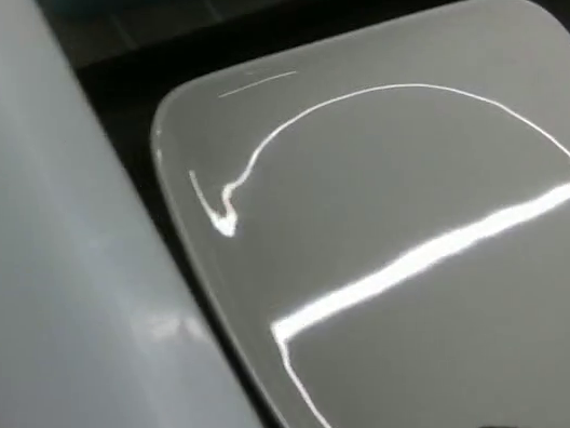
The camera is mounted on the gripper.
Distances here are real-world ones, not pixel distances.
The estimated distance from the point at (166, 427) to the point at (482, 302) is 243 mm.
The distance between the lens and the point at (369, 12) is 490 mm.
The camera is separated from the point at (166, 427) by 202 mm.
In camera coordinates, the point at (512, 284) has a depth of 430 mm.
